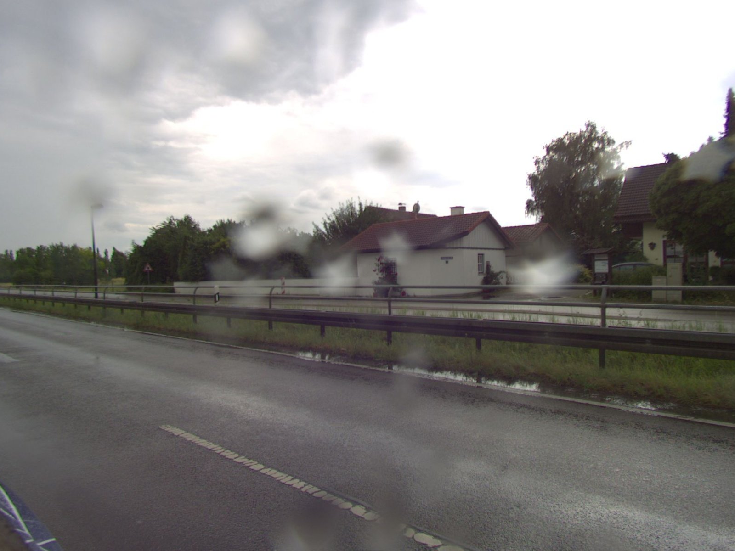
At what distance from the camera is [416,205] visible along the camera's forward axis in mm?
47577

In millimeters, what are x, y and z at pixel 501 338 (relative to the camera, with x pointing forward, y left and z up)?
(7204, -2122, -967)

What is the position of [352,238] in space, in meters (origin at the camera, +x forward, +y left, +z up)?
(34.59, 1.14, 2.69)

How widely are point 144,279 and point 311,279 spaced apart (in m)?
24.4

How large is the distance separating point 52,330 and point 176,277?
30757 millimetres

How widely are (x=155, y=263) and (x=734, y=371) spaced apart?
46.3 meters

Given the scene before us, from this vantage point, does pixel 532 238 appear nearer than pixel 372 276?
No

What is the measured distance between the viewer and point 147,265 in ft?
146

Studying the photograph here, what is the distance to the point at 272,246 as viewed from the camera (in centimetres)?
3061

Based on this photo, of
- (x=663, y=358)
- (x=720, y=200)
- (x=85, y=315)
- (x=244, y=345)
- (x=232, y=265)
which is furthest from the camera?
(x=232, y=265)

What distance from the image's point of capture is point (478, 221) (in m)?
25.9

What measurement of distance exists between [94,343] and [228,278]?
2167 centimetres

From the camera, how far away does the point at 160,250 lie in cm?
4457

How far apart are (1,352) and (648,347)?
12355 millimetres

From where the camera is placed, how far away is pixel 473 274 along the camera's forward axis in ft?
86.3

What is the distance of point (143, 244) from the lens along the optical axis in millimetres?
51657

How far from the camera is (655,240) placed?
90.4 ft

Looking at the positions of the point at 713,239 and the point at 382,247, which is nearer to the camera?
the point at 713,239

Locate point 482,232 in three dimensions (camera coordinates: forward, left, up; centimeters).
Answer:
(2722, -686, 252)

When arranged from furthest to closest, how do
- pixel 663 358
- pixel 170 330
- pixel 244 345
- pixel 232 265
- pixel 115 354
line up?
pixel 232 265
pixel 170 330
pixel 244 345
pixel 115 354
pixel 663 358

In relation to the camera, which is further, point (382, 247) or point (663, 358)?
point (382, 247)

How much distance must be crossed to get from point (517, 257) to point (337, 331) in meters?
29.2

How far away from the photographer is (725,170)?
17.4 meters
